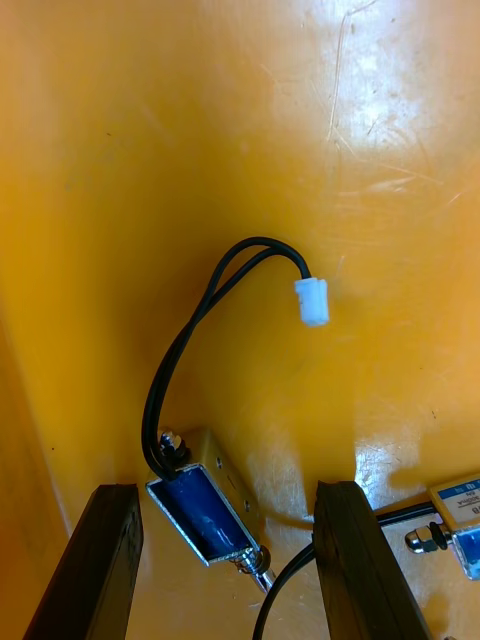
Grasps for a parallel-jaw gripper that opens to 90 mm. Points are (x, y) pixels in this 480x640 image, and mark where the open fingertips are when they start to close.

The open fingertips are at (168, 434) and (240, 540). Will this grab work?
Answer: No

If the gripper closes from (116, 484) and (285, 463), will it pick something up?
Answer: Yes

